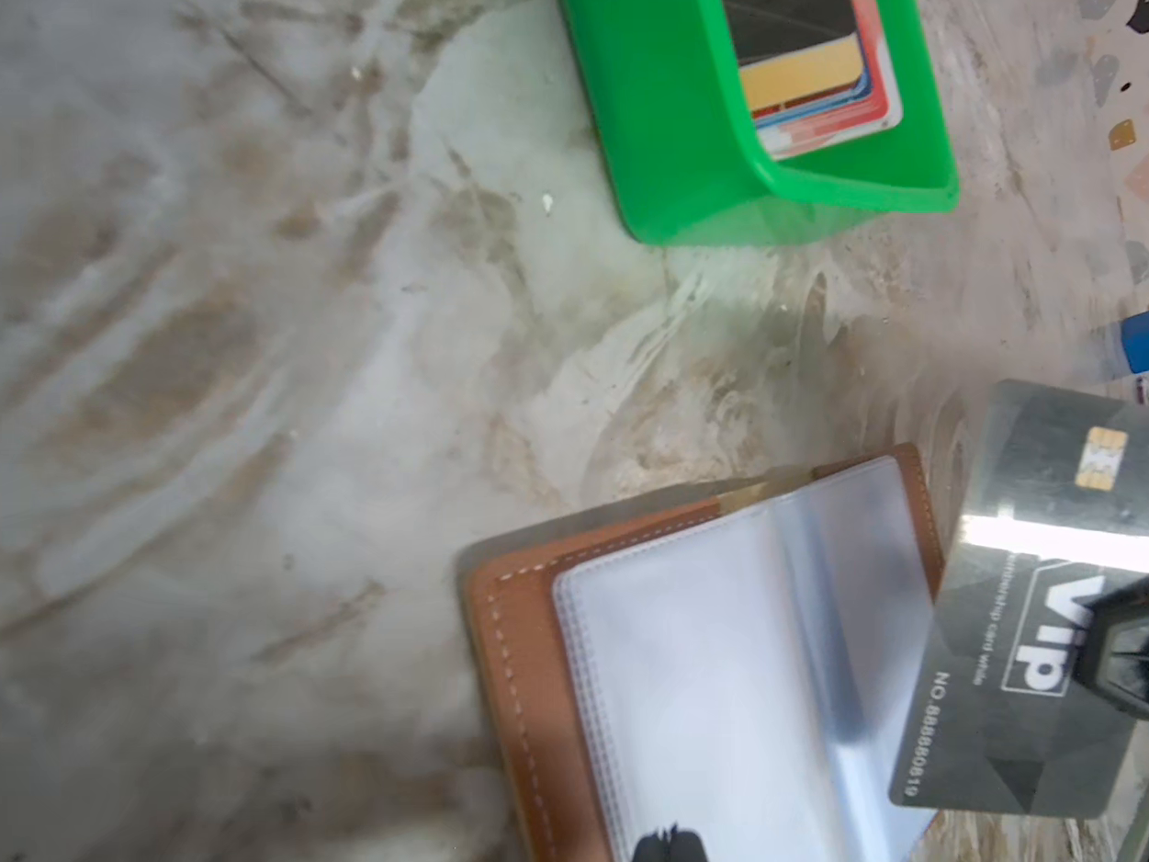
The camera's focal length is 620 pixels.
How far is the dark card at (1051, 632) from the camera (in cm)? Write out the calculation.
Actual span ≈ 8.5 cm
Edges: (1003, 811), (1115, 400)
Span in pixels = √((1115 − 1003)² + (811 − 400)²) = 426 px
Distance from the camera = focal length × actual span ÷ span in pixels = 620 × 8.5 ÷ 426 = 12.4 cm
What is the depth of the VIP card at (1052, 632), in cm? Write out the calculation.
Actual span ≈ 8.5 cm
Edges: (1005, 811), (1114, 400)
Span in pixels = √((1114 − 1005)² + (811 − 400)²) = 425 px
Distance from the camera = focal length × actual span ÷ span in pixels = 620 × 8.5 ÷ 425 = 12.4 cm
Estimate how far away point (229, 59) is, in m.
0.089
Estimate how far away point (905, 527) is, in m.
0.193
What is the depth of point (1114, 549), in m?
0.125
